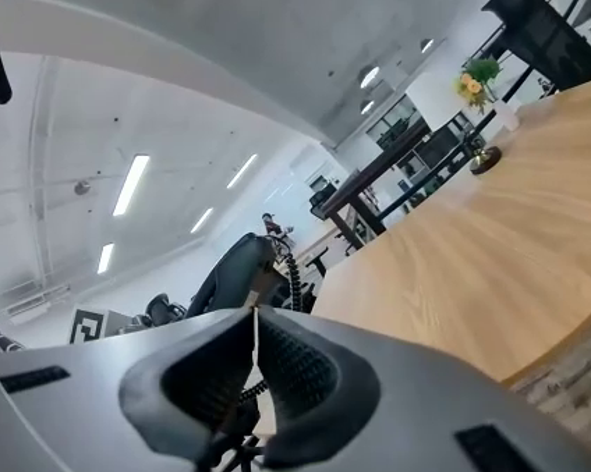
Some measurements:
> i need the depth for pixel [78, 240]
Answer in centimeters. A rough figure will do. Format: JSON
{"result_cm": 271}
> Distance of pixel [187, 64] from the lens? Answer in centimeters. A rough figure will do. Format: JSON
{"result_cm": 86}
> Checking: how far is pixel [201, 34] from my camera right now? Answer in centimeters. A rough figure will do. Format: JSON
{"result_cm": 163}
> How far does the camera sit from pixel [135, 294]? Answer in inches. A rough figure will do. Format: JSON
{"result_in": 157}
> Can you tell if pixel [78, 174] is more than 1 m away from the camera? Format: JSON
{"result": true}
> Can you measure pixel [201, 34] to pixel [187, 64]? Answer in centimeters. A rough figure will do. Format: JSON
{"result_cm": 164}
